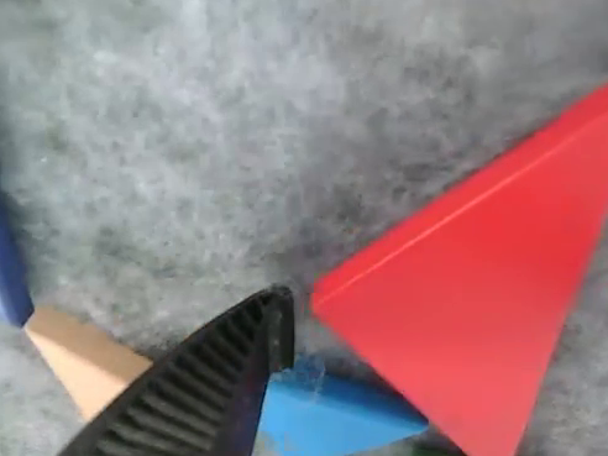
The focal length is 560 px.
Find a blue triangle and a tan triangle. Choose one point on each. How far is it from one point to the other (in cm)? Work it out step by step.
Blue triangle: pixel (321, 418), depth ≈ 12.4 cm
Tan triangle: pixel (94, 367), depth ≈ 11.9 cm
Difference in the image plane ≈ 5.0 cm
Depth difference = 12.4 - 11.9 = 0.5 cm
Straight-line distance = √(difference in the image plane² + depth difference²) = √(5.0² + 0.5²) = 5.0 cm
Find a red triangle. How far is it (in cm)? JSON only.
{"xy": [454, 305], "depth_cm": 11.0}
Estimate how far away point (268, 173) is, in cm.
10.7
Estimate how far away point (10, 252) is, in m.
0.113
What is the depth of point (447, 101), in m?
0.098
